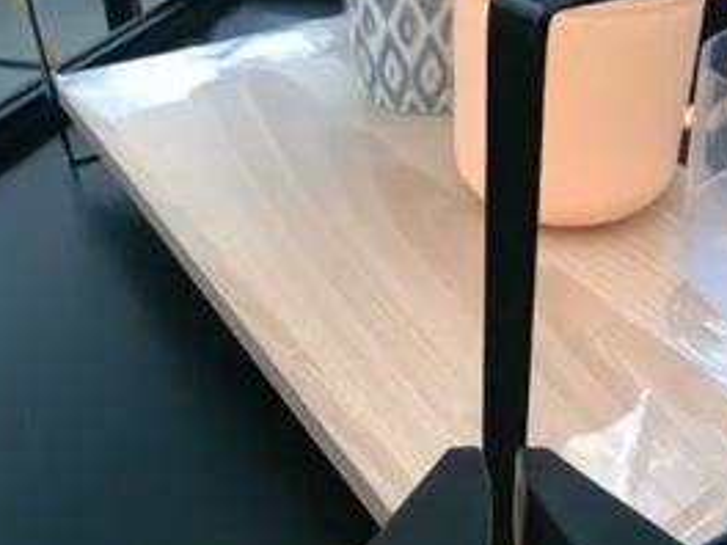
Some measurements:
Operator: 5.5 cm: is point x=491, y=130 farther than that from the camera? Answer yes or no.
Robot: yes
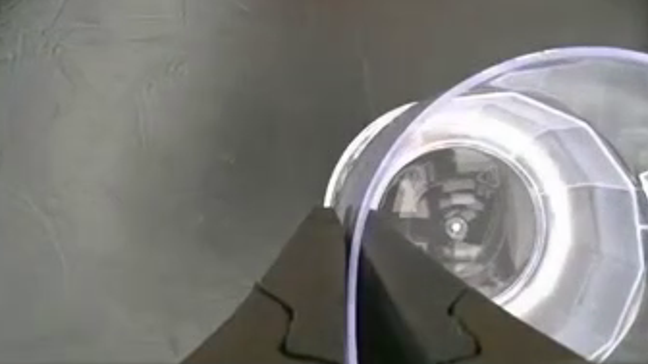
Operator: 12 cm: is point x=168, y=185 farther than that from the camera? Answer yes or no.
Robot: yes
